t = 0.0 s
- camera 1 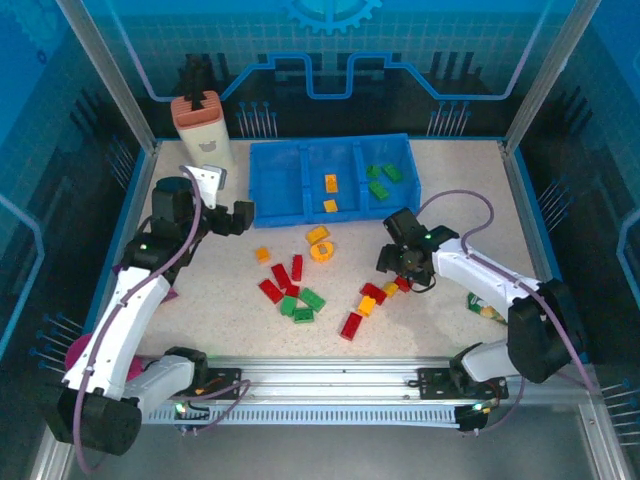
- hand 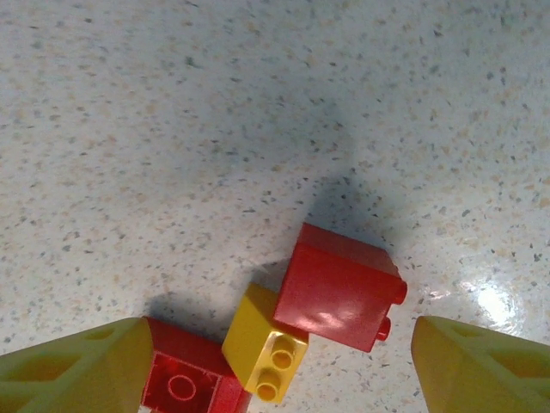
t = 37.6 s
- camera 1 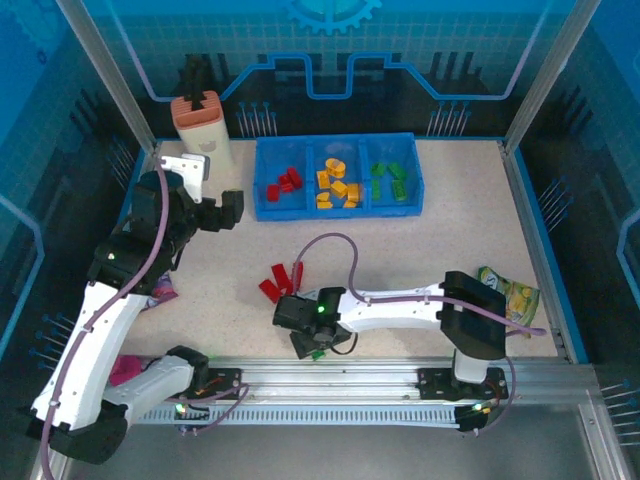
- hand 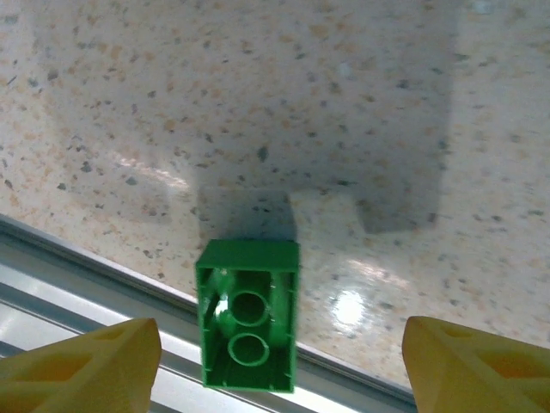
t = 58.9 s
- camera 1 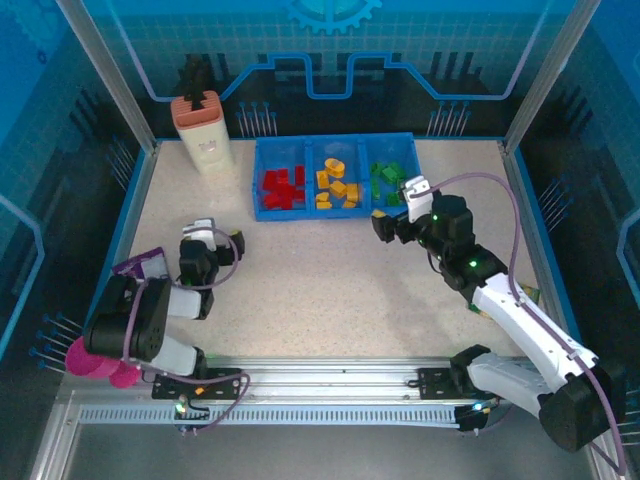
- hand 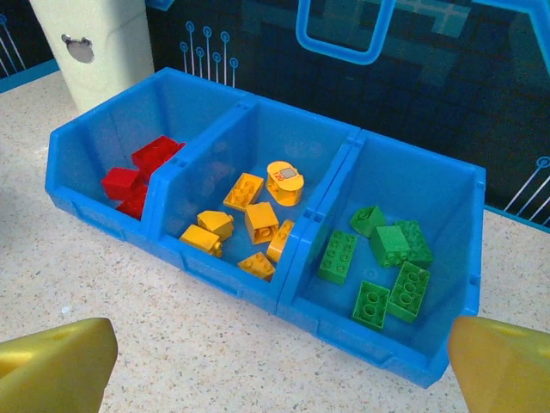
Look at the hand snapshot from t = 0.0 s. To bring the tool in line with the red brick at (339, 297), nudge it right.
